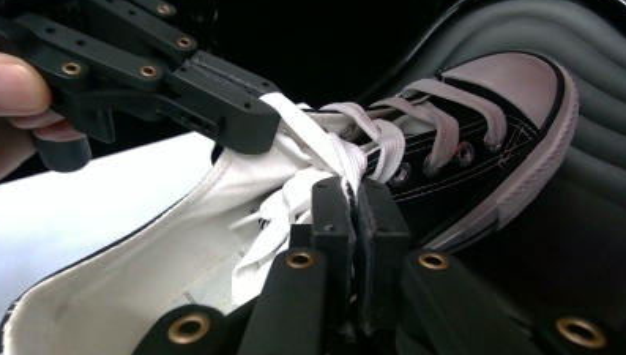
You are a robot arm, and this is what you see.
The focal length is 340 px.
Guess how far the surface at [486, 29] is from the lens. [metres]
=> The camera is 0.252 m from the surface at [486, 29].
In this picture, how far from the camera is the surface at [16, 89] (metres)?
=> About 0.108 m.
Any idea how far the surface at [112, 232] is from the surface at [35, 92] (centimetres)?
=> Just about 26.7 cm.
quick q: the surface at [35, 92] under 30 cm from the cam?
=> yes
